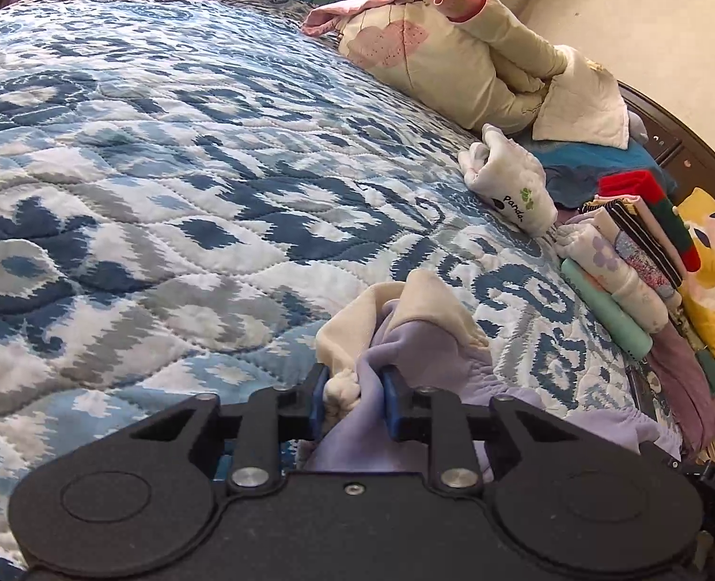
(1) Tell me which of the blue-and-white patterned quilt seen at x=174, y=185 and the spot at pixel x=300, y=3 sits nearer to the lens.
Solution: blue-and-white patterned quilt seen at x=174, y=185
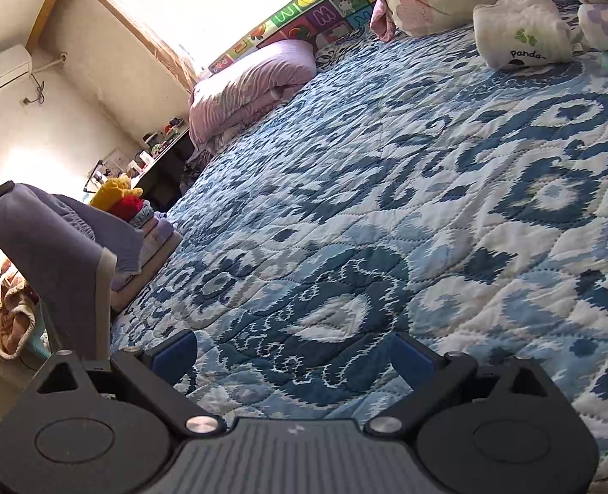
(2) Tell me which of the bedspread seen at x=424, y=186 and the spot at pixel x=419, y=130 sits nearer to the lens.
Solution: bedspread seen at x=424, y=186
